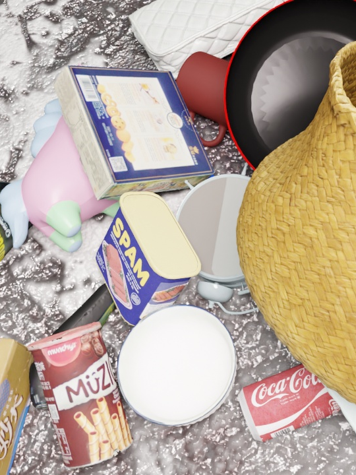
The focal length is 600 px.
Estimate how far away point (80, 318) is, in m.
0.622
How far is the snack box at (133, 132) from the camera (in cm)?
68.1
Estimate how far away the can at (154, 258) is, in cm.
64.4
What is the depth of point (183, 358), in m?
0.573
